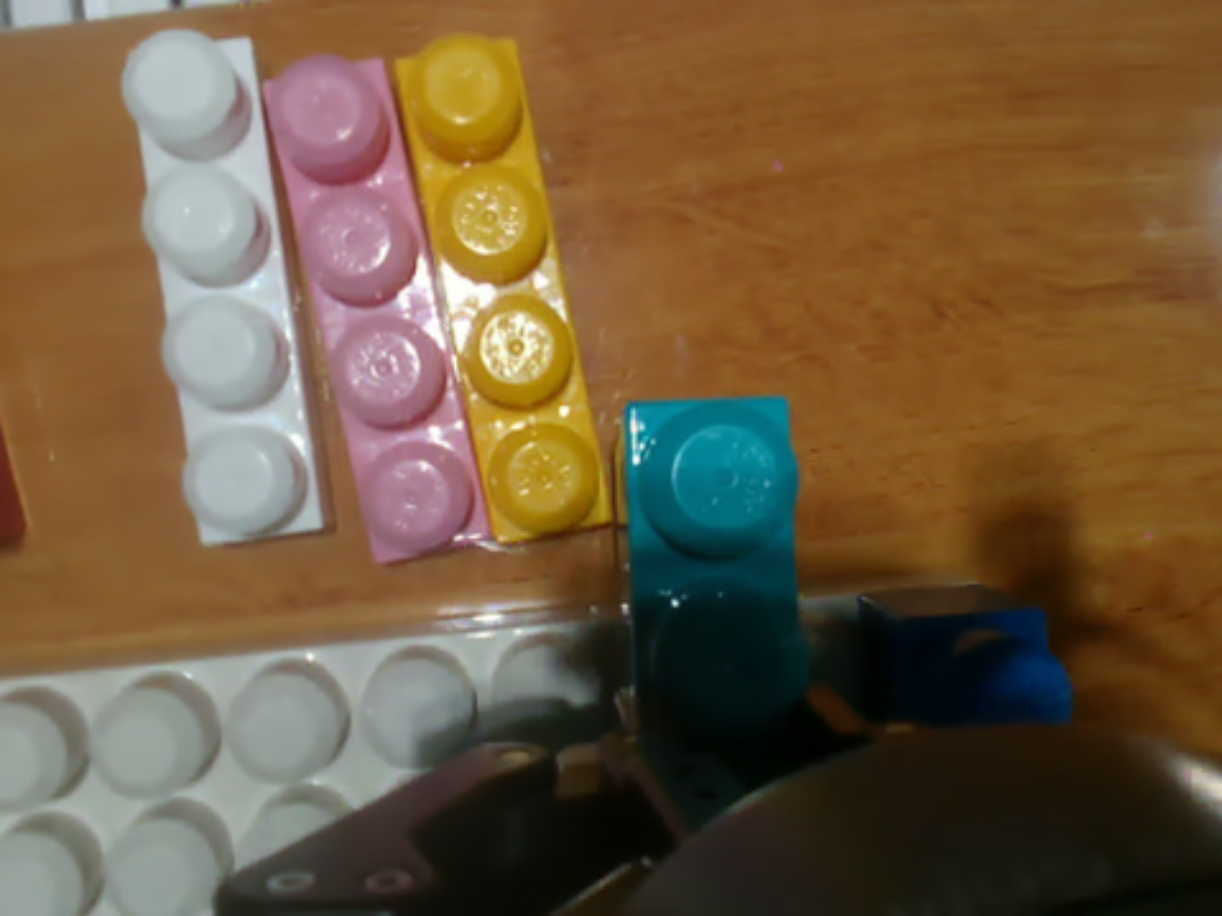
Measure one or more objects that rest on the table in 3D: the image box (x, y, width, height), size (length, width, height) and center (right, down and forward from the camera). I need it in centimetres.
- white toy block: [122, 31, 205, 515], [12.2, 3.1, 3.8], [-9.5, -4.1, 28.5] cm
- light pink toy block: [265, 56, 225, 508], [12.0, 3.1, 3.7], [-5.8, -3.6, 28.8] cm
- yellow toy block: [395, 36, 217, 507], [11.9, 3.1, 3.7], [-2.7, -4.0, 29.1] cm

